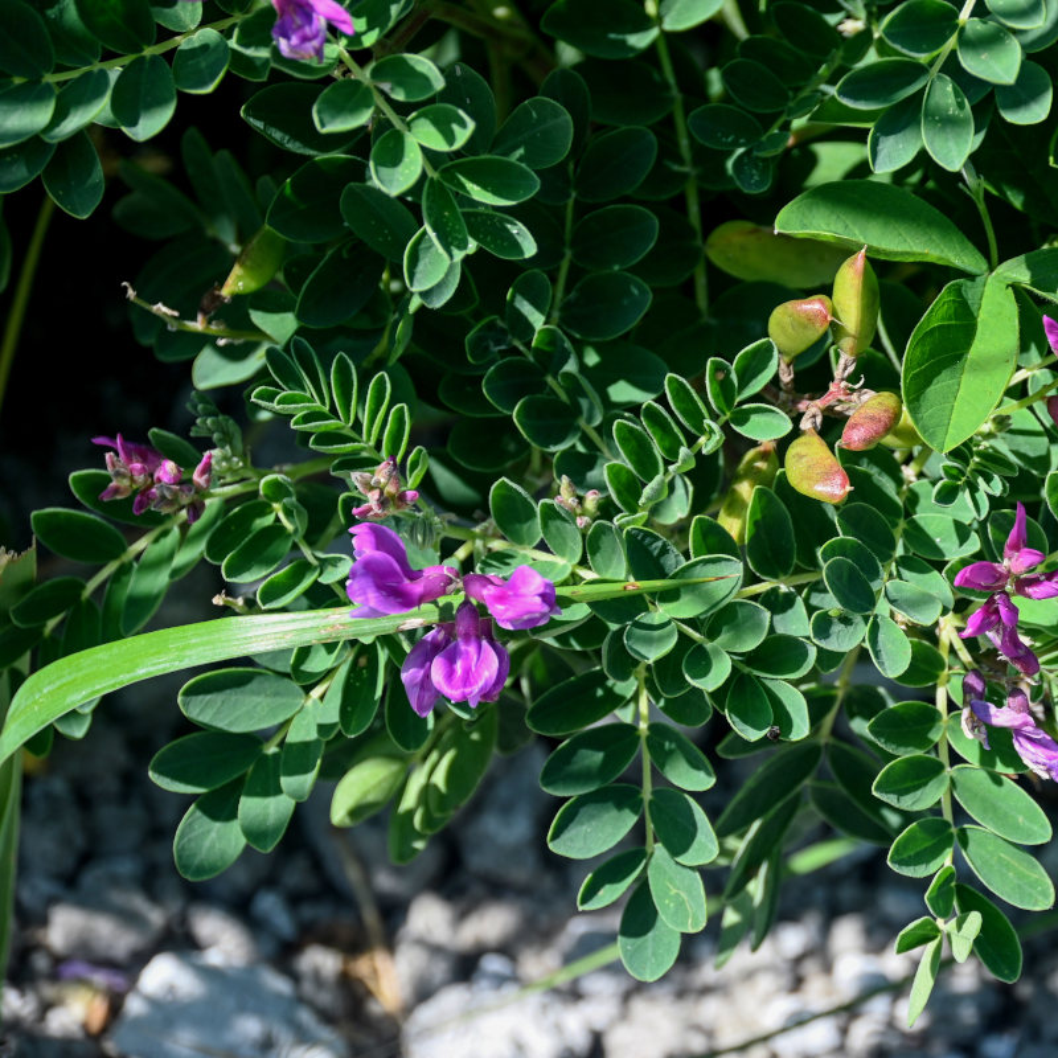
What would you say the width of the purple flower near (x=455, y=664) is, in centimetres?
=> 1.6 centimetres
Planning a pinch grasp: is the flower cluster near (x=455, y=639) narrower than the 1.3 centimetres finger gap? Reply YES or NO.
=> NO
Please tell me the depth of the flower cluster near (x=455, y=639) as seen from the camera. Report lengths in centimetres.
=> 33.3 centimetres
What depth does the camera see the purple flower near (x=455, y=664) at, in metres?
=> 0.329 metres
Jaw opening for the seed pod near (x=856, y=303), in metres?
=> 0.007 metres
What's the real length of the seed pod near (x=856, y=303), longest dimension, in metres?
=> 0.017 metres
